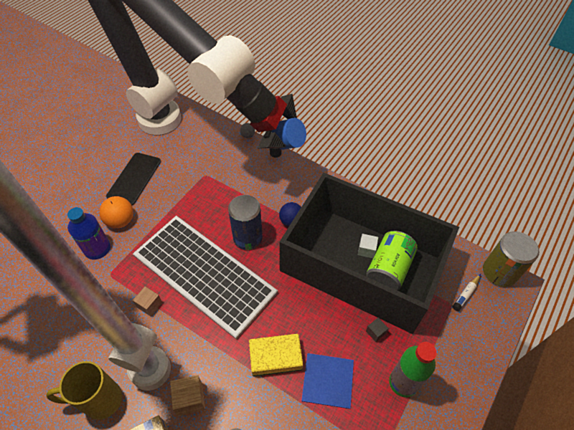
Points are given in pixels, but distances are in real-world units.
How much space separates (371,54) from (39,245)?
2.411 metres

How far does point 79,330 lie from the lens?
93.5 cm

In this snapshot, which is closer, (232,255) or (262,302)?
(262,302)

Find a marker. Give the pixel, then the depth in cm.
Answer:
(466,294), 96.7 cm

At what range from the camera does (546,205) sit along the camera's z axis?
79.46 inches

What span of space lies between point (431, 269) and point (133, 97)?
32.31 inches

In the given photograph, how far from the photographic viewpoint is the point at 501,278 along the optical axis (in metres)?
0.968

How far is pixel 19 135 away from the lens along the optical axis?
48.83 inches

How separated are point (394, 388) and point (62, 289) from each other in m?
0.597

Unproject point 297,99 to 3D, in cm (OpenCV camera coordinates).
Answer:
(5.3, -58.9, 239.2)

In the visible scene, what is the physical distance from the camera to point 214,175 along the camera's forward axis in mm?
1165

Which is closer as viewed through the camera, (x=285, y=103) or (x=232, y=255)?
(x=285, y=103)

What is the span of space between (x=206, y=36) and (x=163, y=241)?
1.447ft

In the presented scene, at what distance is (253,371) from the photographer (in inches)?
33.87

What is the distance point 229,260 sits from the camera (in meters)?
1.008

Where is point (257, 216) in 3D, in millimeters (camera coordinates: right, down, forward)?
(-60, 2, 954)

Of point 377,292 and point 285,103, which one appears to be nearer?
point 377,292

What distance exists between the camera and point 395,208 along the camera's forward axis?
976mm

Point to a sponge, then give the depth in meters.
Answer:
[275, 355], 0.876 meters
